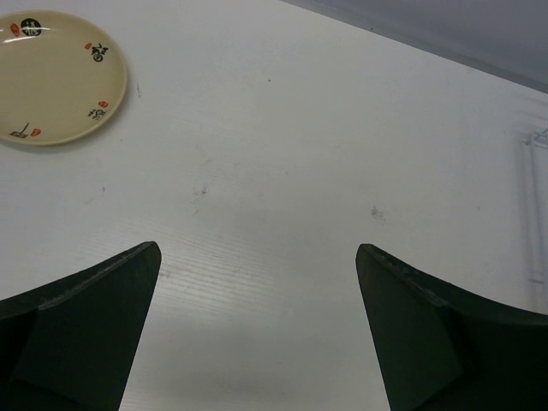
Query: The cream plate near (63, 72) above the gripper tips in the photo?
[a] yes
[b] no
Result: a
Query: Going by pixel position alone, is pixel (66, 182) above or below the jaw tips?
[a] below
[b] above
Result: b
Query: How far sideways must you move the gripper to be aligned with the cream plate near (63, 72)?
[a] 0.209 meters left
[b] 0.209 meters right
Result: a
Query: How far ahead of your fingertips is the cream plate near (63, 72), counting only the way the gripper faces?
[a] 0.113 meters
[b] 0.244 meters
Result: b
